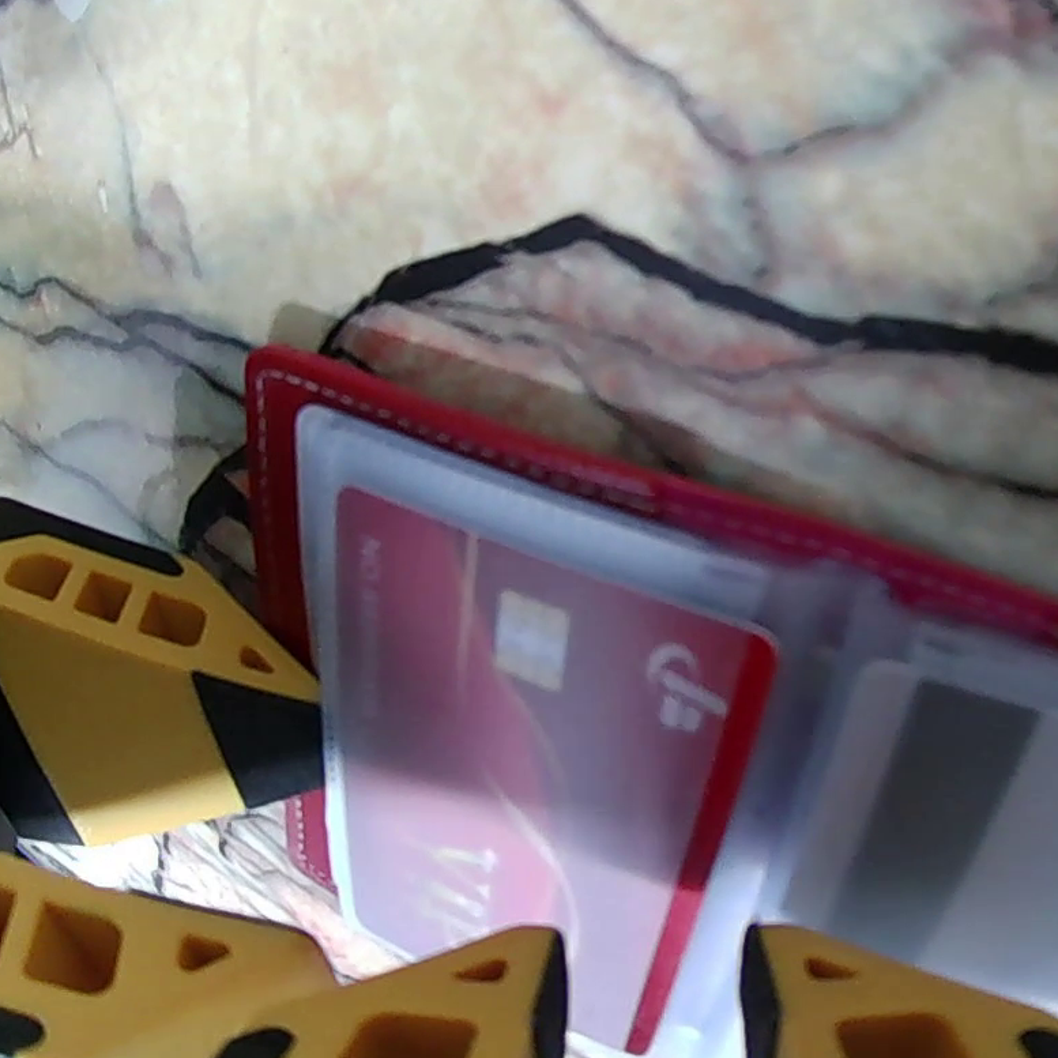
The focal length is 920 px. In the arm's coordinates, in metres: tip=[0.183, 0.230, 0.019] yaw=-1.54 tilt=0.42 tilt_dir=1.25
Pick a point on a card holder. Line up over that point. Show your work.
Card holder: pixel (748, 537)
Where the gripper would land: (714, 837)
Gap right in the image ~ 0.001 m
Gap up in the image ~ 0.037 m
Image right, in the arm's axes = (cos(yaw), sin(yaw)) = (cos(-1.54), sin(-1.54)) = (0.031, -1.000)
Image up, in the arm's axes = (-sin(yaw), cos(yaw)) = (1.000, 0.031)
Move = gap right * image right + gap up * image up = 0.001 * (0.031, -1.000) + 0.037 * (1.000, 0.031) = (0.037, 0.000) m
New position = tip + move = (0.183, 0.230) + (0.037, 0.000) = (0.220, 0.230) m
Distance to move = sqrt(0.037**2 + 0.000**2) = 0.037 m
Lined up before the move (within 0.02 m)? 0.037 >= 0.02, so no
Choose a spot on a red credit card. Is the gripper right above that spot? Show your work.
Red credit card: pixel (530, 741)
Where the gripper would land: (714, 837)
Gap right in the image ~ -0.024 m
Gap up in the image ~ 0.008 m
Image right, in the arm's axes = (cos(yaw), sin(yaw)) = (cos(-1.54), sin(-1.54)) = (0.031, -1.000)
Image up, in the arm's axes = (-sin(yaw), cos(yaw)) = (1.000, 0.031)
Move = gap right * image right + gap up * image up = -0.024 * (0.031, -1.000) + 0.008 * (1.000, 0.031) = (0.007, 0.024) m
New position = tip + move = (0.183, 0.230) + (0.007, 0.024) = (0.190, 0.254) m
Distance to move = sqrt(0.007**2 + 0.024**2) = 0.025 m
Lined up (within 0.02 m)? 0.025 >= 0.02, so no
